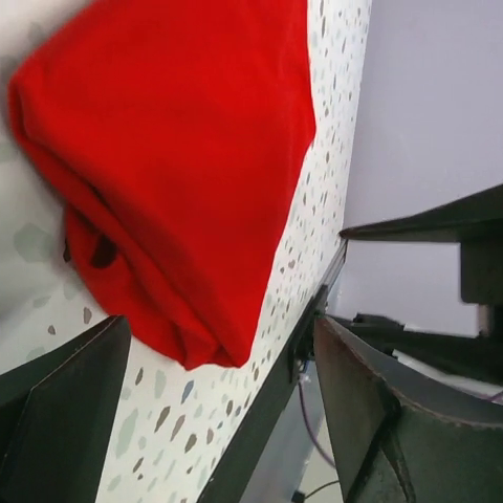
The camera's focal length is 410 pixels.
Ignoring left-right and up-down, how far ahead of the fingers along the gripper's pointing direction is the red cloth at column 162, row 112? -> 8.0 cm.
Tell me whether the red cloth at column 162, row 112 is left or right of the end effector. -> The answer is left.
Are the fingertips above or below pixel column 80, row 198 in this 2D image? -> In the 2D image, the fingertips are below pixel column 80, row 198.
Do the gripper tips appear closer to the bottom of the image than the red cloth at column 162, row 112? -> Yes.
